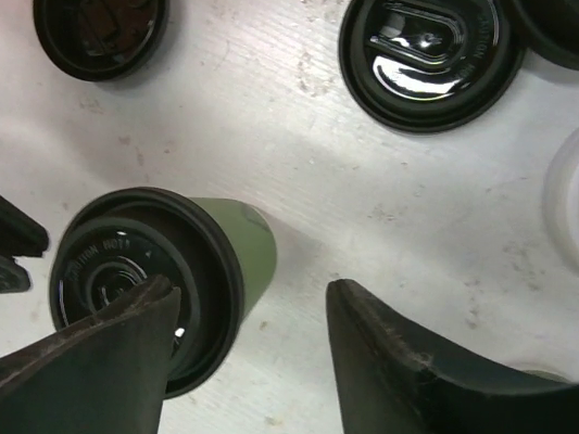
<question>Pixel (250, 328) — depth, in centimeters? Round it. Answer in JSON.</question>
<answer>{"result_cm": 30}</answer>
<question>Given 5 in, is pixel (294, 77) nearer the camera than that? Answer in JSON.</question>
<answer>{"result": false}</answer>
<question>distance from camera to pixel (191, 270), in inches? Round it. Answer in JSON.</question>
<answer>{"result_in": 7}</answer>
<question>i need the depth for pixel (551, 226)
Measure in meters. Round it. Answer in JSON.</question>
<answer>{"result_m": 0.24}</answer>
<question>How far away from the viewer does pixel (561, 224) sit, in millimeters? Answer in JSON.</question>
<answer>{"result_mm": 222}</answer>
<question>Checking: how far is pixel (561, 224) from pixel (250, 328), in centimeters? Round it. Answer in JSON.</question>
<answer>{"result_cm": 18}</answer>
